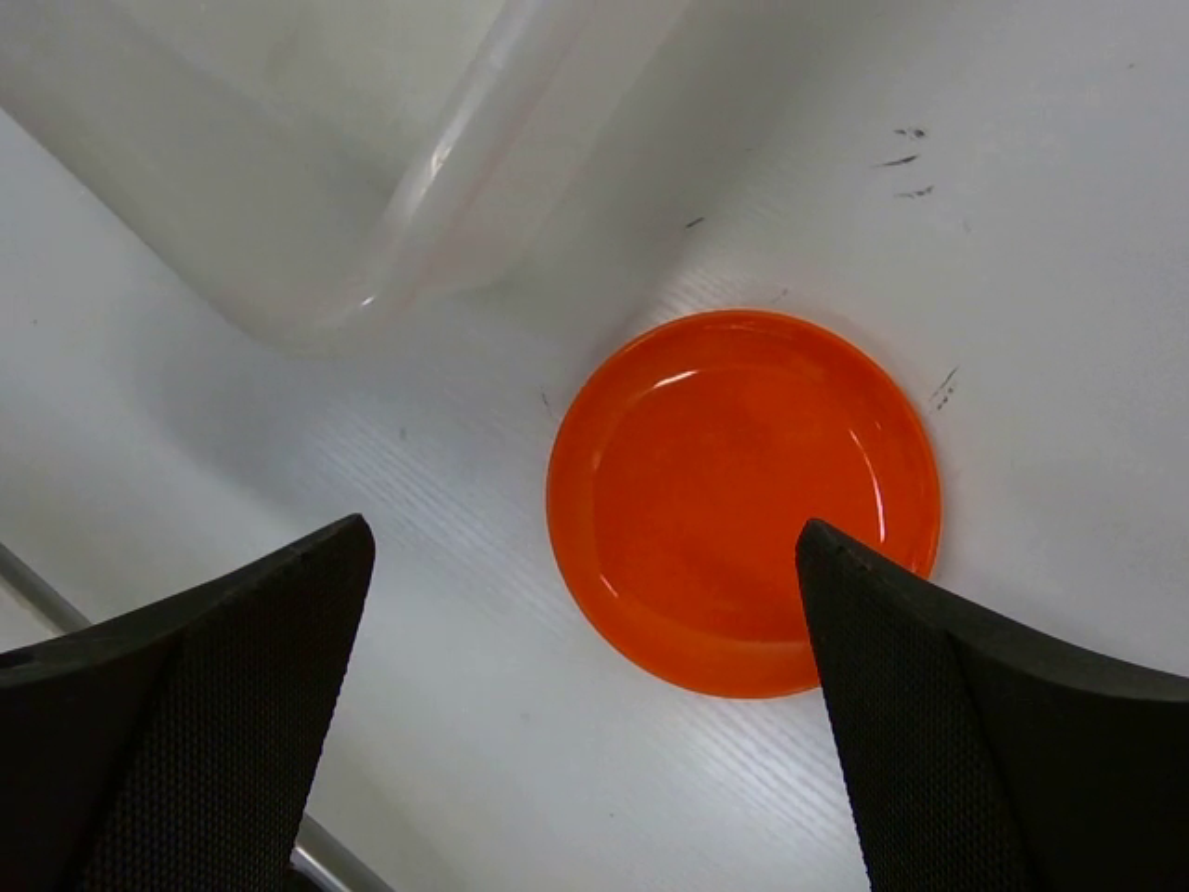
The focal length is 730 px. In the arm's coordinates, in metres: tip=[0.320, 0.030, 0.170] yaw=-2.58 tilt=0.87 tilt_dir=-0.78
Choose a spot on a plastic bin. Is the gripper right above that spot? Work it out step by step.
Plastic bin: at (324, 158)
Going straight down, the gripper lands at: (695, 476)
Offset right in the image ≈ -0.176 m
Offset up in the image ≈ 0.144 m
Image right, in the arm's axes = (cos(yaw), sin(yaw)) = (cos(-2.58), sin(-2.58)) = (-0.846, -0.533)
Image up, in the arm's axes = (-sin(yaw), cos(yaw)) = (0.533, -0.846)
Move = offset right * image right + offset up * image up = -0.176 * (-0.846, -0.533) + 0.144 * (0.533, -0.846) = (0.226, -0.028) m
New position = tip + move = (0.320, 0.030) + (0.226, -0.028) = (0.546, 0.002) m
Distance to move = sqrt(0.226^2 + (-0.028)^2) = 0.228 m
Lined up (within 0.02 m)? 0.228 >= 0.02, so no
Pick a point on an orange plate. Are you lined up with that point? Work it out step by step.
Orange plate: at (736, 426)
Going straight down, the gripper lands at: (695, 476)
Offset right in the image ≈ 0.016 m
Offset up in the image ≈ 0.020 m
Image right, in the arm's axes = (cos(yaw), sin(yaw)) = (cos(-2.58), sin(-2.58)) = (-0.846, -0.533)
Image up, in the arm's axes = (-sin(yaw), cos(yaw)) = (0.533, -0.846)
Move = offset right * image right + offset up * image up = 0.016 * (-0.846, -0.533) + 0.020 * (0.533, -0.846) = (-0.003, -0.025) m
New position = tip + move = (0.320, 0.030) + (-0.003, -0.025) = (0.317, 0.005) m
Distance to move = sqrt((-0.003)^2 + (-0.025)^2) = 0.025 m
Lined up (within 0.02 m)? 0.025 >= 0.02, so no
